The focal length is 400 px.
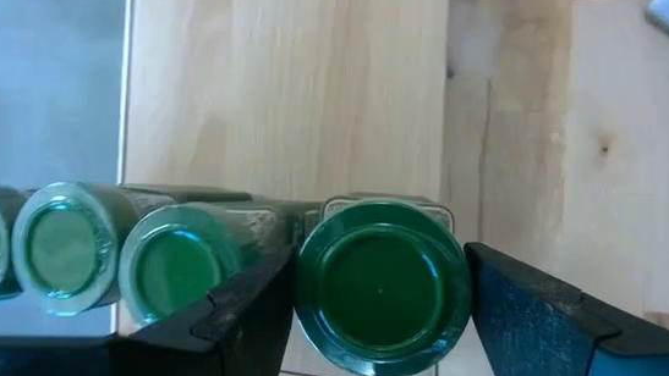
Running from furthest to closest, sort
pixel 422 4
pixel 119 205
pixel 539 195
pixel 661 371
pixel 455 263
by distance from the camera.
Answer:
pixel 539 195, pixel 422 4, pixel 119 205, pixel 455 263, pixel 661 371

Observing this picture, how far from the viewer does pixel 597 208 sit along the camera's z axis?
22.2 centimetres

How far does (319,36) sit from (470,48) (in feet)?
0.31

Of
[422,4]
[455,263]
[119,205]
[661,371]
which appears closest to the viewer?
[661,371]

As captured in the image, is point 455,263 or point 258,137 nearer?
point 455,263

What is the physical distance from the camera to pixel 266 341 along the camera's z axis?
0.07 meters

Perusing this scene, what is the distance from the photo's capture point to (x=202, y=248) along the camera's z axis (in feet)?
0.38

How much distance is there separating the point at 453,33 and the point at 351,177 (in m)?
0.12

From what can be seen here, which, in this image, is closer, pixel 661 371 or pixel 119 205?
pixel 661 371

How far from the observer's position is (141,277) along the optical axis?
0.396ft

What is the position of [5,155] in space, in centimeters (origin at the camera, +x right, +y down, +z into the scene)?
(-111.4, -11.0, 136.1)

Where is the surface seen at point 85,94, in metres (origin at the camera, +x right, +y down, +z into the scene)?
(-0.795, -0.298, 1.277)

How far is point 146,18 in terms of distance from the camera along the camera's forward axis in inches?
9.87

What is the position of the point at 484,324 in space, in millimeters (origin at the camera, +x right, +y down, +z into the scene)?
(36, 33, 94)

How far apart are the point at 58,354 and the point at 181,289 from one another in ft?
0.28

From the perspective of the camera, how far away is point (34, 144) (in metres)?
1.33

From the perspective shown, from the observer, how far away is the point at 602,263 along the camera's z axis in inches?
8.71

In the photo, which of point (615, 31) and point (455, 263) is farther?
point (615, 31)

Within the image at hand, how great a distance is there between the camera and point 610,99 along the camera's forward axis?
0.727 feet

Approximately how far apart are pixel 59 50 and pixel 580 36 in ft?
5.06

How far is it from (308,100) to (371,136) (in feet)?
0.13

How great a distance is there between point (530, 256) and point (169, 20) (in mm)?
263

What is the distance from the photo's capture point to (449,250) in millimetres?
91
